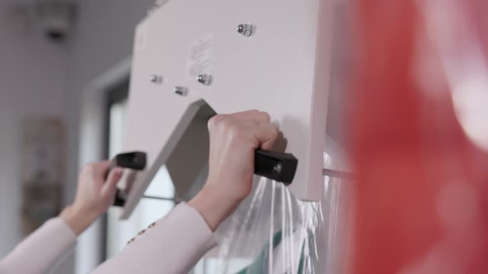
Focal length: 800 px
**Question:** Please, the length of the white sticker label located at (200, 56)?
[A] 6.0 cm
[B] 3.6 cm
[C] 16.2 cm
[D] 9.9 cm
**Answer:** [A]

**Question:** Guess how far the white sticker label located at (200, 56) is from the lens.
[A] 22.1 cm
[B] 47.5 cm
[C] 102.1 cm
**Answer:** [C]

